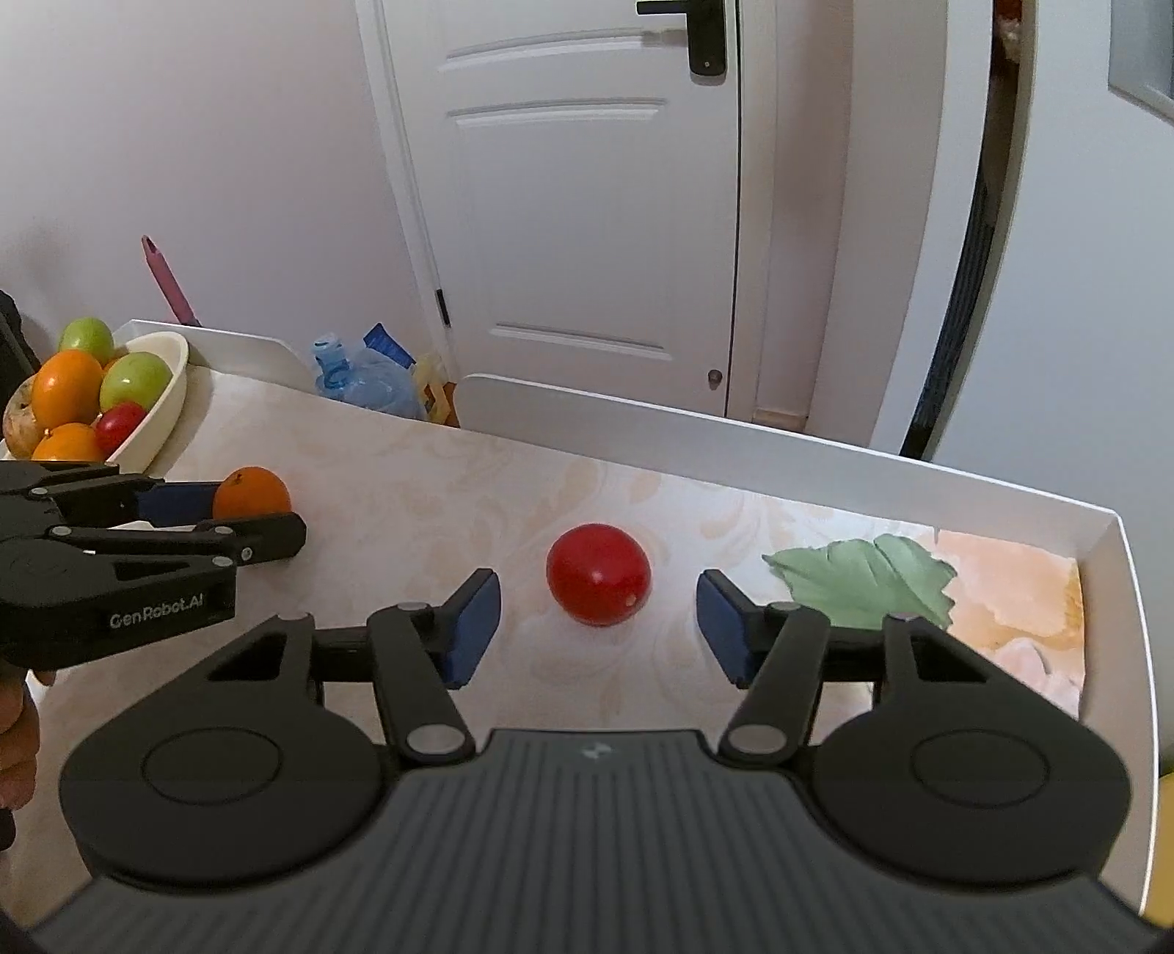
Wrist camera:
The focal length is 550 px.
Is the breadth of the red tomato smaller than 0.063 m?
Yes.
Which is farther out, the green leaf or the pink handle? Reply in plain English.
The pink handle is further.
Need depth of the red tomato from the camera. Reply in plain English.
Depth: 0.161 m.
